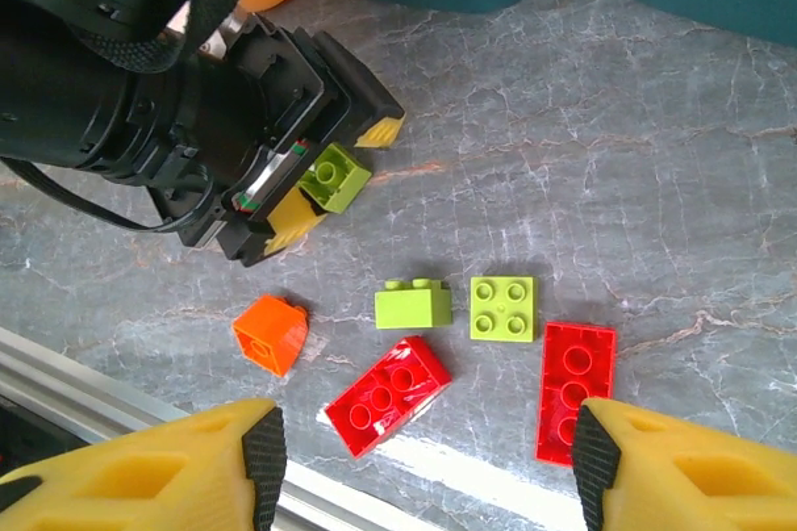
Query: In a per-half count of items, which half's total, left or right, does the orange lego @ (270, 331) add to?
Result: Left
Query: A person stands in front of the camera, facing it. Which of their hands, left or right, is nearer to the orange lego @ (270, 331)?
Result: Right
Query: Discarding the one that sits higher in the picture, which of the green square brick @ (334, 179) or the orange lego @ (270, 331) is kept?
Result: The orange lego
